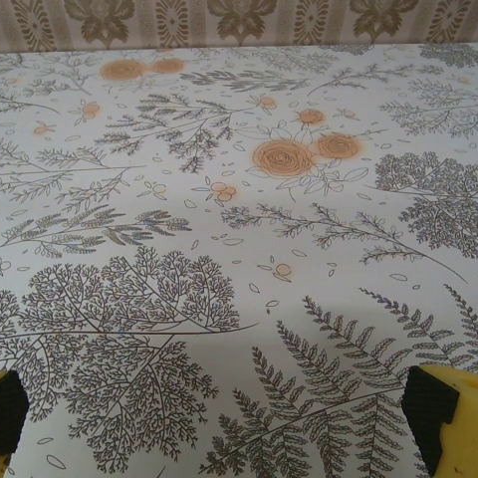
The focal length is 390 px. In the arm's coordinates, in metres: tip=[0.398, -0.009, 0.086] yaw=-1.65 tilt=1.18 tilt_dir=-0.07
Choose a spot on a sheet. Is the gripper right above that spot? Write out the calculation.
Sheet: at (213, 248)
Spot straight below the gripper: (219, 460)
Gap right in the picture ≈ 0.000 m
Gap up in the picture ≈ 0.103 m
Picture right, in the arm's axes = (cos(yaw), sin(yaw)) = (cos(-1.65), sin(-1.65)) = (-0.079, -0.997)
Picture up, in the arm's axes = (-sin(yaw), cos(yaw)) = (0.997, -0.079)
Move = gap right × picture right + gap up × picture up = 0.000 × (-0.079, -0.997) + 0.103 × (0.997, -0.079) = (0.103, -0.008) m
Target = tip + move = (0.398, -0.009) + (0.103, -0.008) = (0.501, -0.017) m
Distance to move = √(0.103² + (-0.008)²) = 0.103 m
Lined up (within 0.02 m)? 0.103 ≥ 0.02, so no
